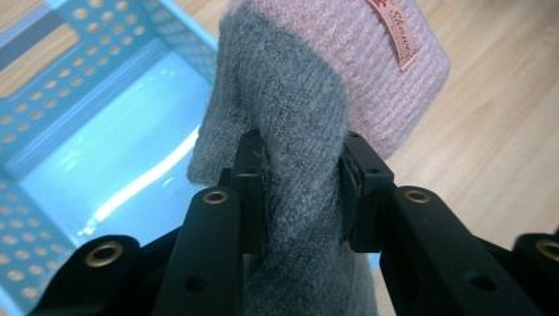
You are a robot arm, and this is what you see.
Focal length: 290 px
Distance from the small pink label near (397, 34) to pixel (277, 34), in centimeters? Answer in a sentence. The small pink label near (397, 34) lies at a distance from pixel (277, 34) of about 4.9 centimeters.
What distance separates the small pink label near (397, 34) from the camera, in centimeters? Answer in a sentence. Along the camera's viewing axis, the small pink label near (397, 34) is 11.1 centimeters out.
What's the z-distance of pixel (284, 67) from the camera, in centimeters? Answer in a sentence. The camera sees pixel (284, 67) at a depth of 9.5 centimeters.
